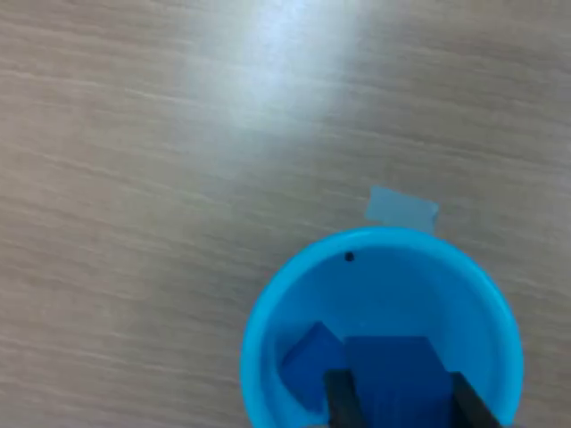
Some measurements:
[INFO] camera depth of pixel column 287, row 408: 227 mm
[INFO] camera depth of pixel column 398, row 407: 136 mm
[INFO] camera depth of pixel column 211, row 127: 271 mm
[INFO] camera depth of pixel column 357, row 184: 268 mm
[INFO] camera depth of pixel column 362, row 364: 147 mm
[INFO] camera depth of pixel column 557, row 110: 263 mm
